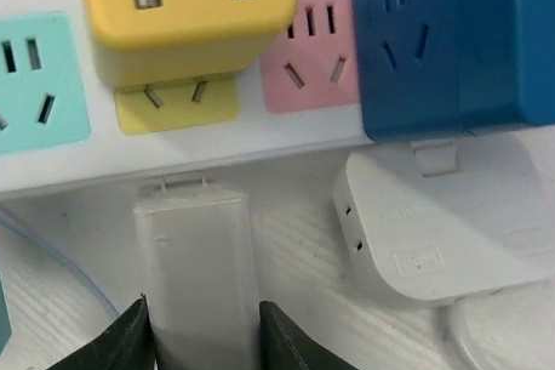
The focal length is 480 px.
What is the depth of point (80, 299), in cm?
21.2
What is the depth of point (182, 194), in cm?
12.5
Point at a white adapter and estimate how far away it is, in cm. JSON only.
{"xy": [448, 222], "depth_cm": 15.2}
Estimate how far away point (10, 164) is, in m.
0.122
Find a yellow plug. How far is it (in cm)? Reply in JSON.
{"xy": [171, 17], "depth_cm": 8.5}
